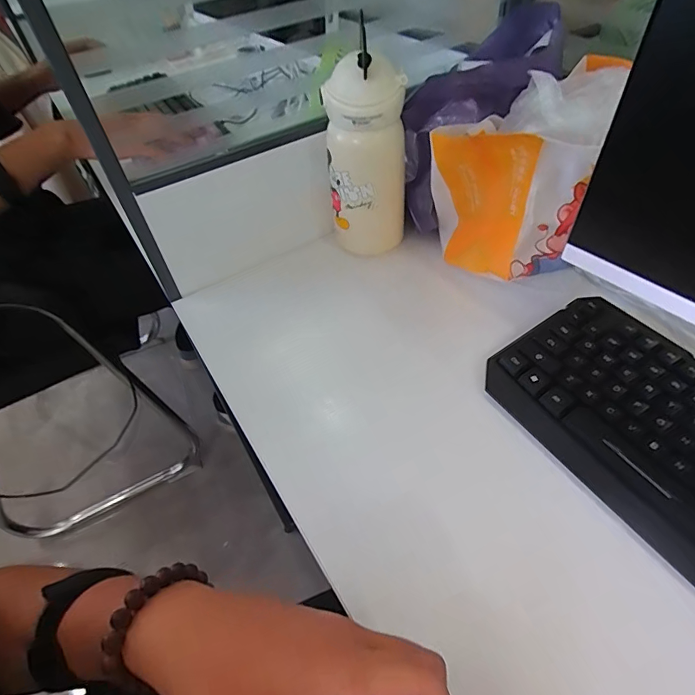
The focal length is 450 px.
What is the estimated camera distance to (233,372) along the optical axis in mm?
601

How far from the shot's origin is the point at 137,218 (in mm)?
473

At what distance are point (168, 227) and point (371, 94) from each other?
0.859 ft

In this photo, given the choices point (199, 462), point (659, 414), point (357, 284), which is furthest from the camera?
point (199, 462)

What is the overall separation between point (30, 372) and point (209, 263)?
0.580 meters

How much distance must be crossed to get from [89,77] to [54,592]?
503 millimetres

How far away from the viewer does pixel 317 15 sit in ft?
1.499

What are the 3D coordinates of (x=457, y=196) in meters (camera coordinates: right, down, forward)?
(0.116, -0.159, 0.468)

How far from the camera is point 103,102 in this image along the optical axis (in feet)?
1.816

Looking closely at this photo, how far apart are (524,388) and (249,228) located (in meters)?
0.372

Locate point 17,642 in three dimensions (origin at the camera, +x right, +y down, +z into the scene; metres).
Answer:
(-0.213, 0.190, 0.287)

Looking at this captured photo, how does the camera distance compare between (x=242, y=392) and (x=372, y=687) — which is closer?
(x=372, y=687)

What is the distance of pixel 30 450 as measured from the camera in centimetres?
149.4

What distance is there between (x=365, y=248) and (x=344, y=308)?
0.311 ft

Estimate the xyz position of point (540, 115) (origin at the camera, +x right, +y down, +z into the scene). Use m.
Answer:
(0.165, -0.198, 0.380)

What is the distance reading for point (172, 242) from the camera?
527 millimetres

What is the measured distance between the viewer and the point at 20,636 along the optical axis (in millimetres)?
287

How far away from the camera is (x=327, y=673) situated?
7.63 inches

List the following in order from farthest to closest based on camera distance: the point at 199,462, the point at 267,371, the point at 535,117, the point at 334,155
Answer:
1. the point at 199,462
2. the point at 267,371
3. the point at 334,155
4. the point at 535,117

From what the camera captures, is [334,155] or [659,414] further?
[334,155]

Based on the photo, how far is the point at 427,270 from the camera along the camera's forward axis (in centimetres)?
51.0

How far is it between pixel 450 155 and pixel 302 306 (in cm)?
24.9

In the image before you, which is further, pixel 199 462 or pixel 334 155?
pixel 199 462
